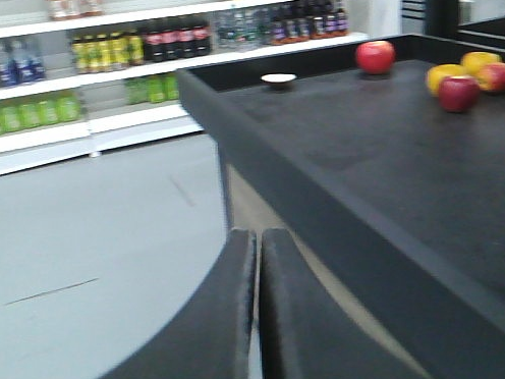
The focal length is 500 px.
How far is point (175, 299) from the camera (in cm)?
159.9
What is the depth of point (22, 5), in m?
2.80
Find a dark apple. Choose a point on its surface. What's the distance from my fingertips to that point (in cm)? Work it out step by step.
Where the fingertips would meet: pixel (255, 266), depth ~ 12.0 cm
Dark apple: pixel (457, 90), depth ~ 99.6 cm
Forward = object depth - fingertip depth = 99.6 - 12.0 = 87.6 cm
Right of the fingertips ~ 40.0 cm
Down from the fingertips ~ -13.2 cm
Straight-line distance = sqrt(forward**2 + right**2 + down**2) = sqrt(87.6**2 + 40.0**2 + (-13.2)**2) = 97.2 cm
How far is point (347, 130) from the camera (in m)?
0.97
